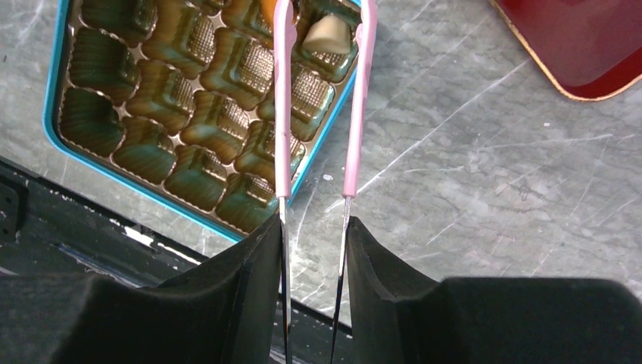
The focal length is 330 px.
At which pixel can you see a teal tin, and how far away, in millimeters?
(53, 83), 223 millimeters

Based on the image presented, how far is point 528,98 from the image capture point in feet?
0.782

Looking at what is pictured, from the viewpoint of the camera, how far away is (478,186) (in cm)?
26.6

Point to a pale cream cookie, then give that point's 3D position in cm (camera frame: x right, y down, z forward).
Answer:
(329, 35), at (0.2, -9.4, 21.2)

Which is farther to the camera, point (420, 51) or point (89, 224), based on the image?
point (89, 224)

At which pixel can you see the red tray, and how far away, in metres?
(583, 45), 0.221 metres

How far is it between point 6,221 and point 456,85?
44.5 cm

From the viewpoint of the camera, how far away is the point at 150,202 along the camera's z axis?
0.313 m

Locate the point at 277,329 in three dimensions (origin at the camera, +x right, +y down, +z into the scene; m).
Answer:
(-0.052, 0.156, 0.342)

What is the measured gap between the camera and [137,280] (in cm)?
34.6

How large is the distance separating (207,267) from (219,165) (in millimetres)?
208

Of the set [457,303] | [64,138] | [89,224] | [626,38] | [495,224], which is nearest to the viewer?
[457,303]

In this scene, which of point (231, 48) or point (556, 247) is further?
point (556, 247)

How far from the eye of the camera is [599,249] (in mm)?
272

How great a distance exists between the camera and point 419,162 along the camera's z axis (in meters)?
0.266

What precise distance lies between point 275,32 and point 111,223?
0.287m

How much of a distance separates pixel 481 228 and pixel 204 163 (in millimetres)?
244

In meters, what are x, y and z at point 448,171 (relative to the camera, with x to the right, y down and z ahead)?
(0.098, -0.007, 0.265)

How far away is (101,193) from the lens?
31.7 centimetres

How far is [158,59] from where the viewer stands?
8.73 inches
